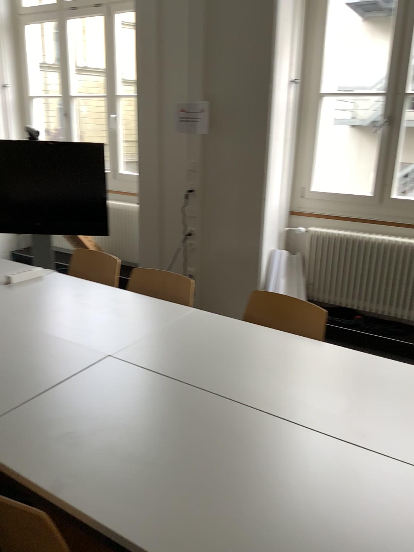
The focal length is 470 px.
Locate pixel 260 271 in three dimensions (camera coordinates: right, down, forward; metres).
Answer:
(0.42, -0.04, 3.72)

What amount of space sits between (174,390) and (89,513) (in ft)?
1.80

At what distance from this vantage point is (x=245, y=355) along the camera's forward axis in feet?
6.08

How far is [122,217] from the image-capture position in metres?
4.67

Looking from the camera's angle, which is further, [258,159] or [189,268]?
[189,268]

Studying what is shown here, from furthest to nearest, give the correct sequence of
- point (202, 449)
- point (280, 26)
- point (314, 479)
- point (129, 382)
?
1. point (280, 26)
2. point (129, 382)
3. point (202, 449)
4. point (314, 479)

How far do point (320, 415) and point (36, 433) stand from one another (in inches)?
33.4

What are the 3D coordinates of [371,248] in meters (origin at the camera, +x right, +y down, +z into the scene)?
(1.25, -0.21, 3.59)

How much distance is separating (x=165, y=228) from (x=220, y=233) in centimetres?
53

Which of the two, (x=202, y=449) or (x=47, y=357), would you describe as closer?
(x=202, y=449)

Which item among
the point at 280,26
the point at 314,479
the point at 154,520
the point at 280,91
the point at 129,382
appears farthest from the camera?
the point at 280,91

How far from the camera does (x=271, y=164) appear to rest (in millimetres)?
3515

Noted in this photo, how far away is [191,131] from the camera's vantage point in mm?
3530

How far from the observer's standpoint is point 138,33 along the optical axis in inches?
146

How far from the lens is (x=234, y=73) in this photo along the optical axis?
339 cm

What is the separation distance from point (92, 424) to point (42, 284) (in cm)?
136

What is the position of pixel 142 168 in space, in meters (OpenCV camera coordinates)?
(-0.53, -0.89, 3.93)

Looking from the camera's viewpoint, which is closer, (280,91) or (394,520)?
(394,520)

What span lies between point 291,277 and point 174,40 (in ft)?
6.71

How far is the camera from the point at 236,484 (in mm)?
1182

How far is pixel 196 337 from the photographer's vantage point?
1992mm

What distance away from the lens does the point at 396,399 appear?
1.56m

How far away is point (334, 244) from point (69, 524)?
120 inches
